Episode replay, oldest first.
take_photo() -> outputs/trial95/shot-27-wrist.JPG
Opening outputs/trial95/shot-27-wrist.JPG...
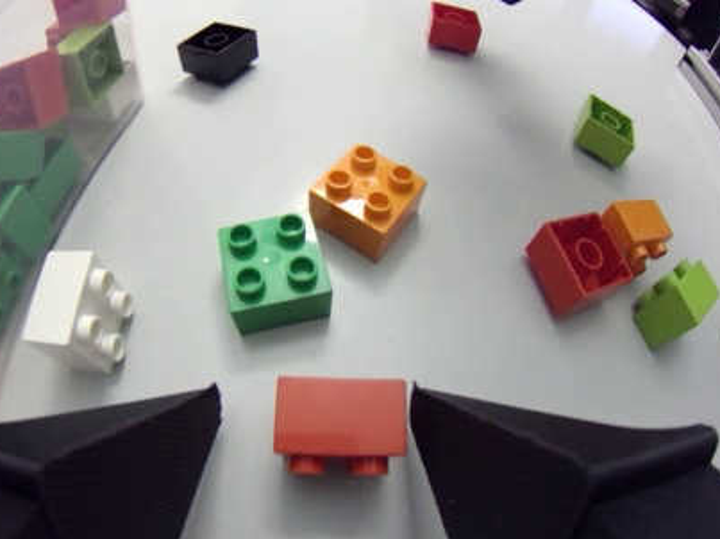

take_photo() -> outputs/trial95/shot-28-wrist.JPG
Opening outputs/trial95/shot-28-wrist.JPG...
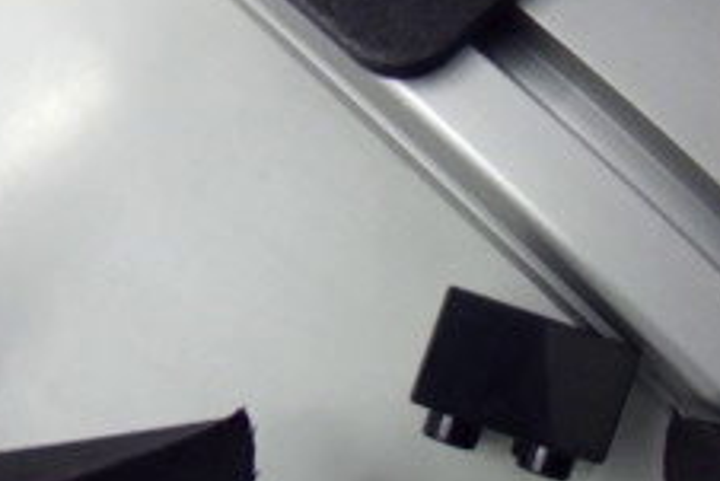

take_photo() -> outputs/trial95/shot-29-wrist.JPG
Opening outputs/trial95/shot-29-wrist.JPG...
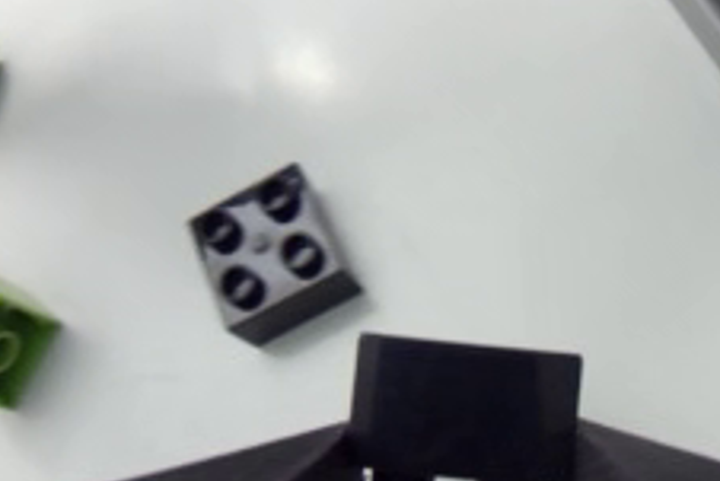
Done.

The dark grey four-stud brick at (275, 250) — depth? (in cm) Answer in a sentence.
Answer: The camera is 16.4 centimetres from the dark grey four-stud brick at (275, 250).
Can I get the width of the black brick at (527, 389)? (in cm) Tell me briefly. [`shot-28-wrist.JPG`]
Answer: Roughly 1.9 centimetres.
